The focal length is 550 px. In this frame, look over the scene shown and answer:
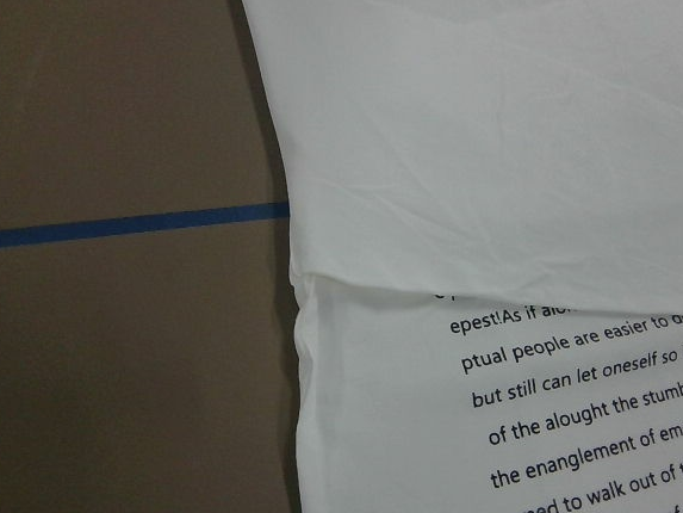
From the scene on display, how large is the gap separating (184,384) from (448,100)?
0.822 feet

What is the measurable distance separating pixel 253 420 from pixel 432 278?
13.4 centimetres

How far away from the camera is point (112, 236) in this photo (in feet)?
1.02

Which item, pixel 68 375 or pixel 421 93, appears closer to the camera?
pixel 68 375

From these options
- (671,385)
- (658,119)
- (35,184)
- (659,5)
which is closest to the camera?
(35,184)

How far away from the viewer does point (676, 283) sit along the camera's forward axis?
36.9cm

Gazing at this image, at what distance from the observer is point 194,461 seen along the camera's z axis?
0.28 metres

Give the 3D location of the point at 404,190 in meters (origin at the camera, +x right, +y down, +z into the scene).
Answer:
(0.040, -0.042, 0.351)

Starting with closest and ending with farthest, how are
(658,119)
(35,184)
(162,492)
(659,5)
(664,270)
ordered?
(162,492)
(35,184)
(664,270)
(658,119)
(659,5)

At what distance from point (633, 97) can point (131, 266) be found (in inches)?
14.59

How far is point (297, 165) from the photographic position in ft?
1.13

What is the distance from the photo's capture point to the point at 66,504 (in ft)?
0.88

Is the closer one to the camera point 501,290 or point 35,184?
point 35,184

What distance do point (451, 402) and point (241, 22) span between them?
0.28m

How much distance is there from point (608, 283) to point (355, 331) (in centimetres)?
17.3

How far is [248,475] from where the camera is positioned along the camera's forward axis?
0.29m

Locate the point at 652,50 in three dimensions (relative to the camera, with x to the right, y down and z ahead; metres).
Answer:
(0.242, -0.160, 0.432)

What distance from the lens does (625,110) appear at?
0.41 metres

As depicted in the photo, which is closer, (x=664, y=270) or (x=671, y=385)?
(x=671, y=385)

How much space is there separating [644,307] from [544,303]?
0.07 meters

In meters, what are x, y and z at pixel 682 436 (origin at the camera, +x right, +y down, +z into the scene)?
(0.209, 0.110, 0.335)

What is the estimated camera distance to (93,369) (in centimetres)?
28.9

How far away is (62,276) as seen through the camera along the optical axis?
30.1 cm
